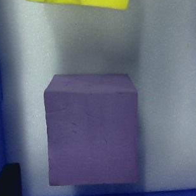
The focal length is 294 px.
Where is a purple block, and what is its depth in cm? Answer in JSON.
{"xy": [92, 129], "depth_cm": 18.2}
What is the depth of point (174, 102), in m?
0.238
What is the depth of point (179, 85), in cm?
23.6
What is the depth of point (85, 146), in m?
0.183
